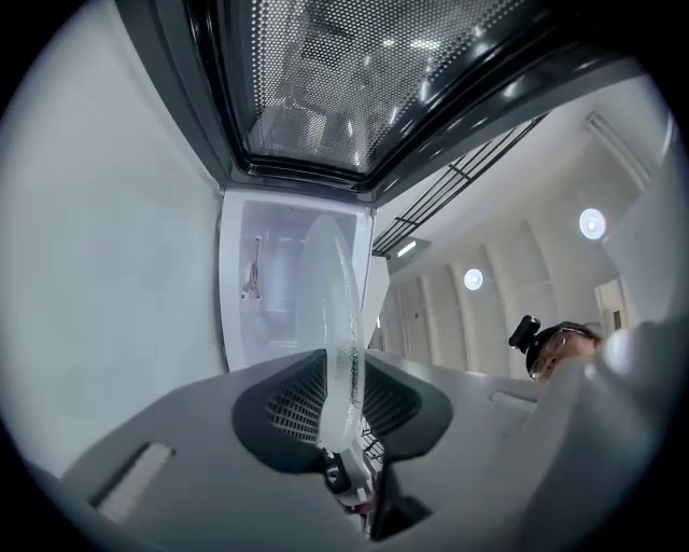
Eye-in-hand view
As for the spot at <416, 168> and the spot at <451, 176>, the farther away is the spot at <451, 176>.
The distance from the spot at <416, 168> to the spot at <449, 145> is 0.04 m.
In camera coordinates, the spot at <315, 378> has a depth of 0.10 m.
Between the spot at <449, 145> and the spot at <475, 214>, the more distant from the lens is the spot at <475, 214>.
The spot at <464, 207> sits 2.62 m from the camera.
